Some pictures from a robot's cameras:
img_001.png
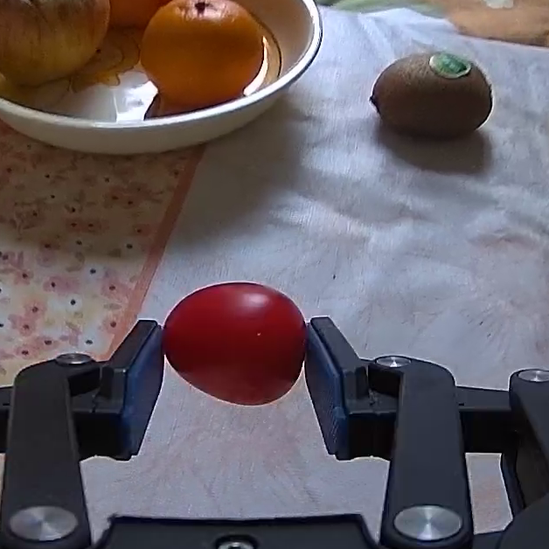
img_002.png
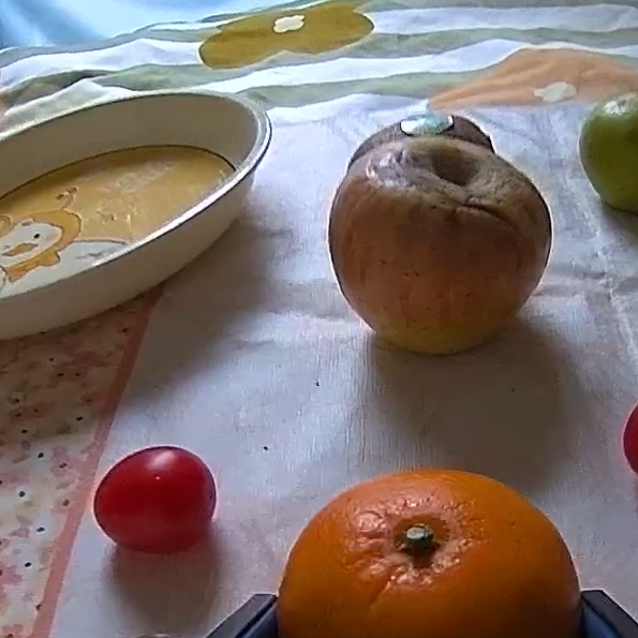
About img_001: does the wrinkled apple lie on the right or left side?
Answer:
left
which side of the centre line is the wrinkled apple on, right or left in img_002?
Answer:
right
